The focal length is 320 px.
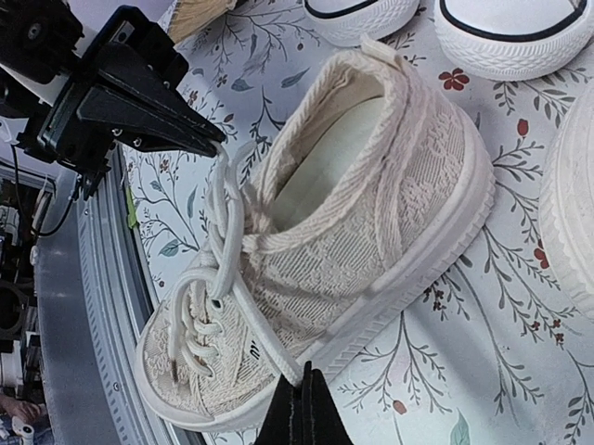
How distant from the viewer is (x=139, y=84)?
0.138 m

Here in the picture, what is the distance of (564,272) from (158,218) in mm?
306

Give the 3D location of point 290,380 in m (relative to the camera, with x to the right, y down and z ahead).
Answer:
(-0.002, 0.046, 0.082)

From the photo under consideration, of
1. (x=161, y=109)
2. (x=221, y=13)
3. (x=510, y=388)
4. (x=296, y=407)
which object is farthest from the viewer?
(x=221, y=13)

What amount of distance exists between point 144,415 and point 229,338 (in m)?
0.219

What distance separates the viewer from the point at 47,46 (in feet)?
0.317

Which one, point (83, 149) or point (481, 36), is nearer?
point (481, 36)

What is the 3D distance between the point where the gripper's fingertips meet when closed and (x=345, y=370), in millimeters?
67

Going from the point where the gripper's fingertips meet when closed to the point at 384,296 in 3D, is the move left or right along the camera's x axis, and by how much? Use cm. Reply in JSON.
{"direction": "right", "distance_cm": 3.1}

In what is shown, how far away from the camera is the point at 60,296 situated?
1.488ft

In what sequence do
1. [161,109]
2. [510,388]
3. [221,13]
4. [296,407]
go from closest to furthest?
[296,407] → [510,388] → [161,109] → [221,13]

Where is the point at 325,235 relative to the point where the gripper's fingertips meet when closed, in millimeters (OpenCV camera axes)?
(7, -48, 2)

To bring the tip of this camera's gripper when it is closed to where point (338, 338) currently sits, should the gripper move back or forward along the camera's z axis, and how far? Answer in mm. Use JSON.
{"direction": "forward", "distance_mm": 28}

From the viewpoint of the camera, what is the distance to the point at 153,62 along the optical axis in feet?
0.582

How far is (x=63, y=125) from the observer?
0.136m

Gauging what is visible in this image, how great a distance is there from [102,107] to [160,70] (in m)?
0.062

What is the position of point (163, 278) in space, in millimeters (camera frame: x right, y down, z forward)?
(-119, 51, 259)

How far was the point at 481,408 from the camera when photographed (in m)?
0.109

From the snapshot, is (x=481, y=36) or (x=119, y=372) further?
(x=119, y=372)

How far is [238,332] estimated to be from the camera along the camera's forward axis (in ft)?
0.389

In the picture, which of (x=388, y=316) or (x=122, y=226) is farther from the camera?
(x=122, y=226)

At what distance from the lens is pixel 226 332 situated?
4.87 inches

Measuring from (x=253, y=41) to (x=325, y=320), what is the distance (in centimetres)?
26.4

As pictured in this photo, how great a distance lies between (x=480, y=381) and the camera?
0.370 ft

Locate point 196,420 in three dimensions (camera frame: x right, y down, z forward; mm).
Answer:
(-55, 107, 140)

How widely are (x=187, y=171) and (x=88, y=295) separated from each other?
0.829 ft

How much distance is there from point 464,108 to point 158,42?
0.192 metres
